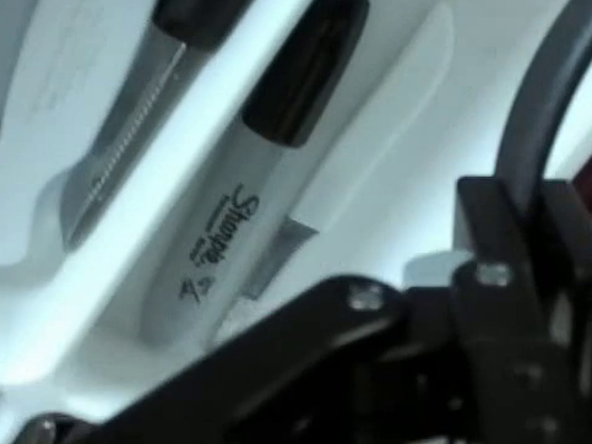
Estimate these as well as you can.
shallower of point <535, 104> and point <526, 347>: point <526, 347>
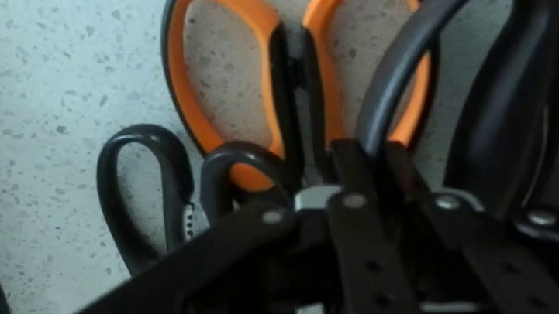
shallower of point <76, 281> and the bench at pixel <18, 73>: the bench at pixel <18, 73>
